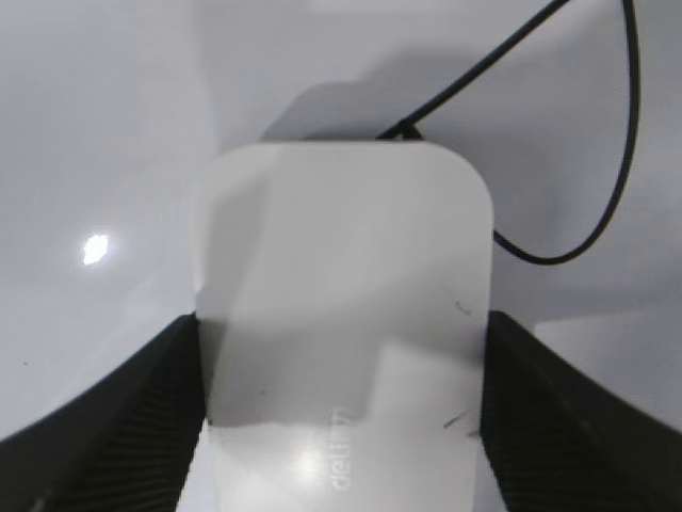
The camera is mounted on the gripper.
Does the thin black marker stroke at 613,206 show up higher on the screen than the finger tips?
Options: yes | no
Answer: yes
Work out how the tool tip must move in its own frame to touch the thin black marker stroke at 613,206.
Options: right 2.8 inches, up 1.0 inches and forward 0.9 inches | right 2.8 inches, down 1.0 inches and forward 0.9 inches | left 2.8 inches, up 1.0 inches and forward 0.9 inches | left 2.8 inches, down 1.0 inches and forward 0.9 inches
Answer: right 2.8 inches, up 1.0 inches and forward 0.9 inches
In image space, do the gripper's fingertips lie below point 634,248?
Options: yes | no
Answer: yes
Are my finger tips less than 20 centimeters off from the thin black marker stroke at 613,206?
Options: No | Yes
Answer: Yes
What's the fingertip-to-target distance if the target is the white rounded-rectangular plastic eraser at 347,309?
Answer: 0.6 inches
